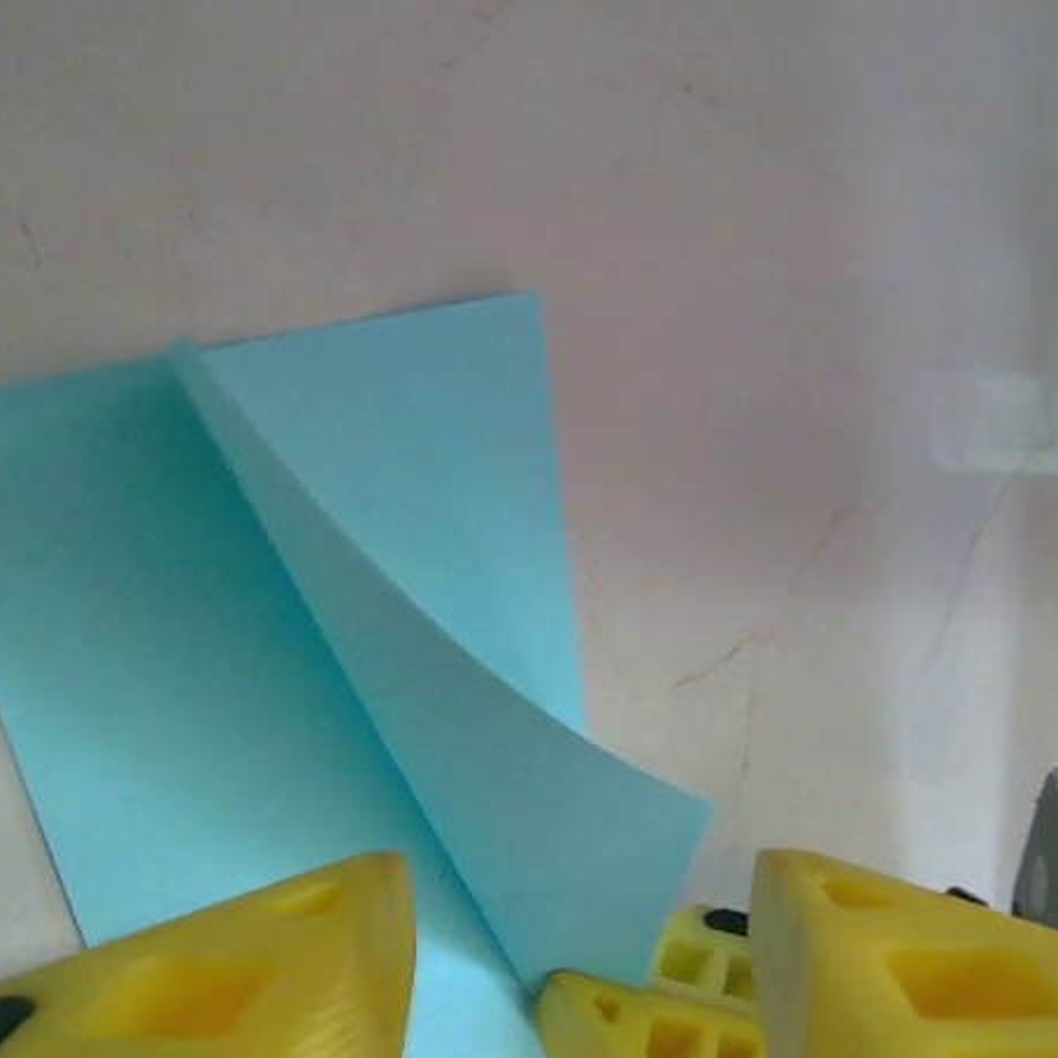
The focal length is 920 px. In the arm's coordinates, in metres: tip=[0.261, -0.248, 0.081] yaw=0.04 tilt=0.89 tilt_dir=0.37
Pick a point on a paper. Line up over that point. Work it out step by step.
Paper: at (201, 749)
Where the gripper would land: (248, 741)
Error right in the image: about -0.007 m
Error up in the image: about 0.001 m
Image right, in the arm's axes = (cos(yaw), sin(yaw)) = (cos(0.04), sin(0.04)) = (0.999, 0.040)
Image up, in the arm's axes = (-sin(yaw), cos(yaw)) = (-0.040, 0.999)
Move = error right * image right + error up * image up = -0.007 * (0.999, 0.040) + 0.001 * (-0.040, 0.999) = (-0.007, 0.001) m
Goal = tip + move = (0.261, -0.248) + (-0.007, 0.001) = (0.254, -0.247) m
Distance to move = sqrt((-0.007)^2 + 0.001^2) = 0.007 m
Lined up before moving (within 0.02 m)? 0.007 < 0.02, so yes
